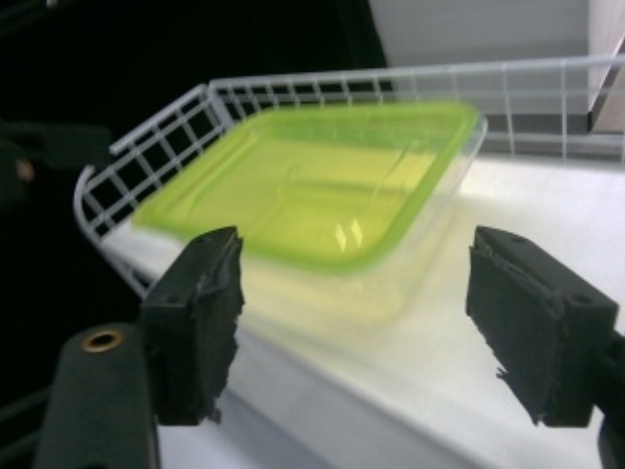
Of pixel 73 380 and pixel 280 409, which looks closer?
pixel 73 380

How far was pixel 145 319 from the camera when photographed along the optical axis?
7.1 centimetres

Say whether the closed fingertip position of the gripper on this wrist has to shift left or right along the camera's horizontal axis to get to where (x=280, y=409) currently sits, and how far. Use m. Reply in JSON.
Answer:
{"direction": "left", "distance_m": 0.040}

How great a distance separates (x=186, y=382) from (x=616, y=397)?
71mm

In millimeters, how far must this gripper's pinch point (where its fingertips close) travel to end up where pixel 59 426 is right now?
75

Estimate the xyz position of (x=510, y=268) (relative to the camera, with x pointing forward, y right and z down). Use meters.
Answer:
(0.086, 0.040, 0.007)

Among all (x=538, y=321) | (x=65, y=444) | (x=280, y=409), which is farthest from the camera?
(x=280, y=409)

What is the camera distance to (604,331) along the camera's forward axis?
68 mm

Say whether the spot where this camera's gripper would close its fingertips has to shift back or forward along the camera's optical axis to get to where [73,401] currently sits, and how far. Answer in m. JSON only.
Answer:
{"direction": "back", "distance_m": 0.057}

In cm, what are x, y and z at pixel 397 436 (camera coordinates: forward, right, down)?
(32.4, 6.5, 15.5)

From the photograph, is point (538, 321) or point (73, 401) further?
point (538, 321)

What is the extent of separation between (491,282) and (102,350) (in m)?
0.08

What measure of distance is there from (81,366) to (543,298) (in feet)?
0.25

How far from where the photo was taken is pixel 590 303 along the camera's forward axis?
2.68 inches

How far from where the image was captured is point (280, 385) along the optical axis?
1.306 ft

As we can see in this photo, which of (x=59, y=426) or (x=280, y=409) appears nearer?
(x=59, y=426)

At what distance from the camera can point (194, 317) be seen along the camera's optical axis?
0.07 m

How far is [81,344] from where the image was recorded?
0.215ft

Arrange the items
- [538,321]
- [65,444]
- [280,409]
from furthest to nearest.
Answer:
[280,409] → [538,321] → [65,444]

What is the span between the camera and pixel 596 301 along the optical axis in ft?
0.22

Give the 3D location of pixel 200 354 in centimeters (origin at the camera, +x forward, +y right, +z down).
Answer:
(7.4, -2.0, 2.1)

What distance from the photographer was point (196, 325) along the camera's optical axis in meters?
0.07

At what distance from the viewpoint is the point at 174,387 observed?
0.245 ft

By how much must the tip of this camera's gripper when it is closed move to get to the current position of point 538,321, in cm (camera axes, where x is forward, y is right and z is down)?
(-3.7, 3.0, 0.9)

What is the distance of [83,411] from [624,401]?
78 millimetres

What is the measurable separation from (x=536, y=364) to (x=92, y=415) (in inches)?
2.83

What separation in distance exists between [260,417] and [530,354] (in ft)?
1.18
